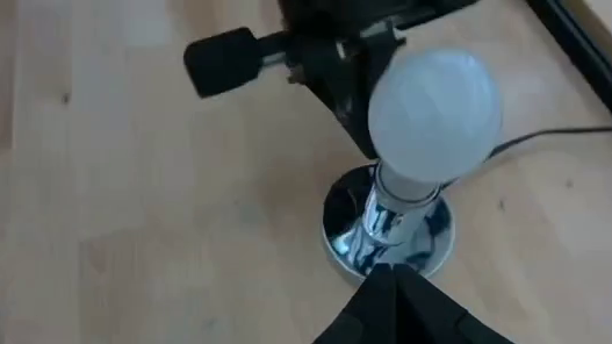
the white frosted lightbulb aperture needed: 2.2 in.
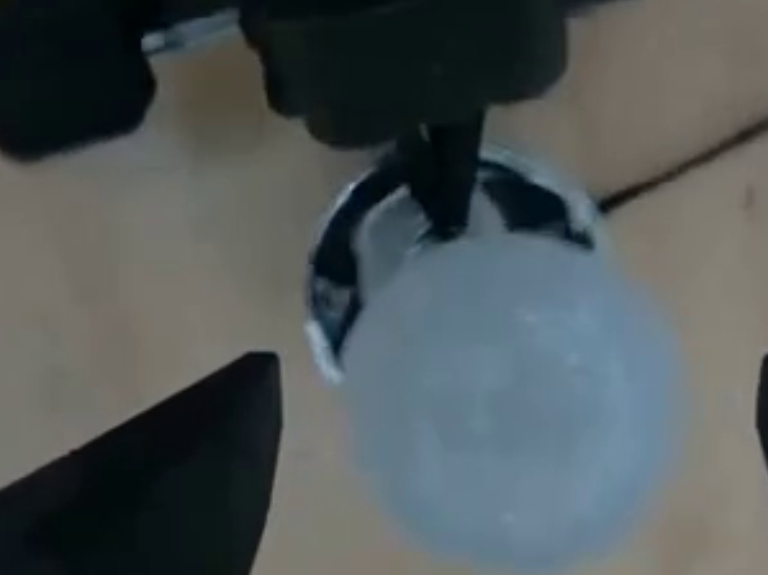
the bulb aperture needed: 2.1 in.
